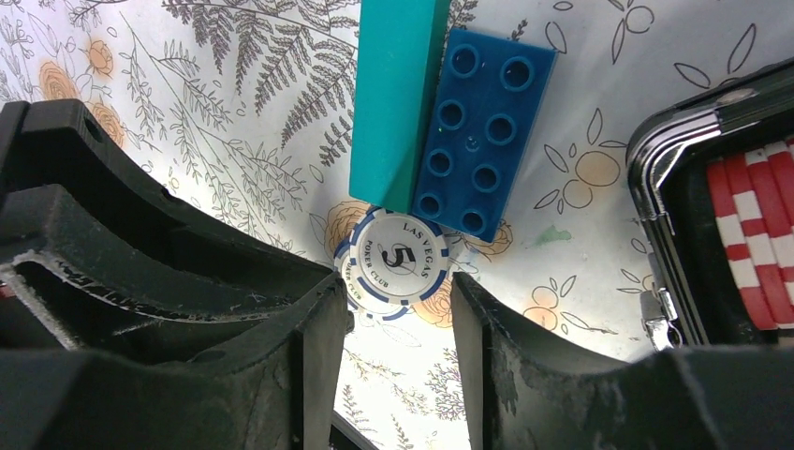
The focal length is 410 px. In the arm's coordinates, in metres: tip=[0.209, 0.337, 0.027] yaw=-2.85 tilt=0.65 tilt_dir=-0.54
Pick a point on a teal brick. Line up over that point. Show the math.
Teal brick: pixel (404, 25)
Where the gripper would land: (412, 265)
Error right in the image ≈ -0.001 m
Error up in the image ≈ 0.085 m
Image right, in the arm's axes = (cos(yaw), sin(yaw)) = (cos(-2.85), sin(-2.85)) = (-0.958, -0.287)
Image up, in the arm's axes = (-sin(yaw), cos(yaw)) = (0.287, -0.958)
Move = error right × image right + error up × image up = -0.001 × (-0.958, -0.287) + 0.085 × (0.287, -0.958) = (0.025, -0.081) m
New position = tip + move = (0.209, 0.337) + (0.025, -0.081) = (0.234, 0.256) m
Length of the move = √(0.025² + (-0.081)²) = 0.085 m
Already lined up (within 0.02 m)? 0.085 ≥ 0.02, so no
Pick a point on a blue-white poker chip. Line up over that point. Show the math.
Blue-white poker chip: pixel (398, 244)
Where the gripper would land: (412, 265)
Error right in the image ≈ -0.006 m
Error up in the image ≈ 0.008 m
Image right, in the arm's axes = (cos(yaw), sin(yaw)) = (cos(-2.85), sin(-2.85)) = (-0.958, -0.287)
Image up, in the arm's axes = (-sin(yaw), cos(yaw)) = (0.287, -0.958)
Move = error right × image right + error up × image up = -0.006 × (-0.958, -0.287) + 0.008 × (0.287, -0.958) = (0.008, -0.006) m
New position = tip + move = (0.209, 0.337) + (0.008, -0.006) = (0.217, 0.331) m
Length of the move = √(0.008² + (-0.006)²) = 0.010 m
Already lined up (within 0.02 m)? 0.010 < 0.02, so yes
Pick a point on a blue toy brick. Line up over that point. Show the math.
Blue toy brick: pixel (494, 69)
Where the gripper would land: (412, 265)
Error right in the image ≈ 0.027 m
Error up in the image ≈ 0.071 m
Image right, in the arm's axes = (cos(yaw), sin(yaw)) = (cos(-2.85), sin(-2.85)) = (-0.958, -0.287)
Image up, in the arm's axes = (-sin(yaw), cos(yaw)) = (0.287, -0.958)
Move = error right × image right + error up × image up = 0.027 × (-0.958, -0.287) + 0.071 × (0.287, -0.958) = (-0.005, -0.076) m
New position = tip + move = (0.209, 0.337) + (-0.005, -0.076) = (0.204, 0.261) m
Length of the move = √((-0.005)² + (-0.076)²) = 0.076 m
Already lined up (within 0.02 m)? 0.076 ≥ 0.02, so no
